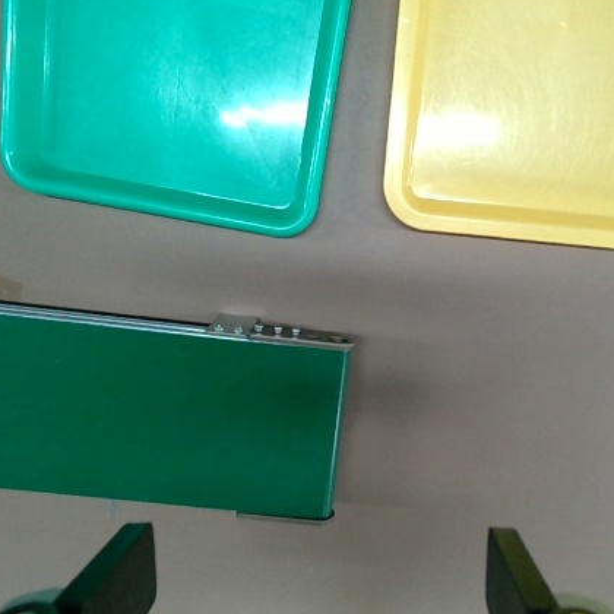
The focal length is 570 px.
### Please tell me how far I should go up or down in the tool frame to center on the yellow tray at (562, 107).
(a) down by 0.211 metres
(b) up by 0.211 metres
(b)

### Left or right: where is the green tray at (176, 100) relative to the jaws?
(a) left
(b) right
(a)

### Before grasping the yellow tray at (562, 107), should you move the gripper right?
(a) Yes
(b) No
(a)

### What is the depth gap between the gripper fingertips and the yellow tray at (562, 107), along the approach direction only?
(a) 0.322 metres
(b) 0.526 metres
(a)

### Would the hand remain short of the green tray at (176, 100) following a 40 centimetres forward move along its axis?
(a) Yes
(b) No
(b)

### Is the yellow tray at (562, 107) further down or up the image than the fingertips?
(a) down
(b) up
(b)

